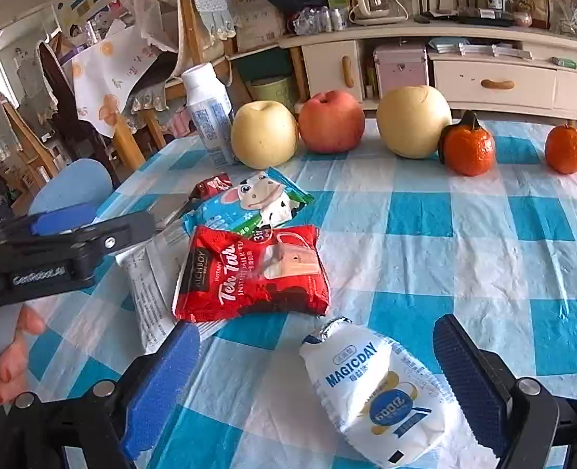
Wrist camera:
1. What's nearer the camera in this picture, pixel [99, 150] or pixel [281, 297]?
pixel [281, 297]
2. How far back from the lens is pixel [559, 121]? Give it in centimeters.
95.8
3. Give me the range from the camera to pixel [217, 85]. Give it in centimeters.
34.5
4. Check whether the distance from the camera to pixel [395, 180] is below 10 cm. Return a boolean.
False
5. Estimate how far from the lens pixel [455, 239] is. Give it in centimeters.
22.4
